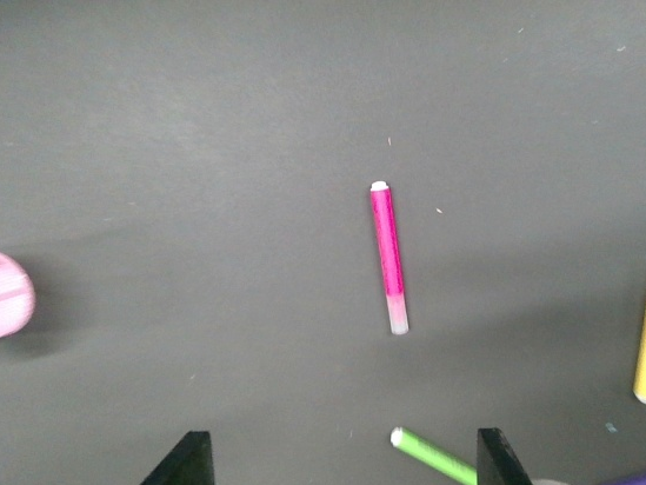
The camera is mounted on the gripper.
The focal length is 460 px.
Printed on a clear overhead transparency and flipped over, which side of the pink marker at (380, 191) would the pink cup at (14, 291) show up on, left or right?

right

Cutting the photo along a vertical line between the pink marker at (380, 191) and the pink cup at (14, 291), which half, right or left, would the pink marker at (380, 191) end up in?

right

